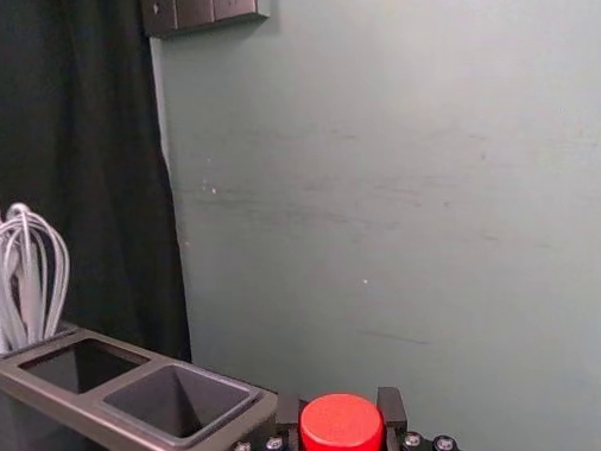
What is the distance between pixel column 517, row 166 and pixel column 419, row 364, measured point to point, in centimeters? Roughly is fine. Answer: 34 cm
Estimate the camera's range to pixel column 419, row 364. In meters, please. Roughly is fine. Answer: 0.74 m
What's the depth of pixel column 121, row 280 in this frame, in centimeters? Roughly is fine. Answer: 95 cm
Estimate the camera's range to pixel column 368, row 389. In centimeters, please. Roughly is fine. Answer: 80 cm
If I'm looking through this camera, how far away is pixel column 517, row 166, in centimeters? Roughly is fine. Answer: 61 cm
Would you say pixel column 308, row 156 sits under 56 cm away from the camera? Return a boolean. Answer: false
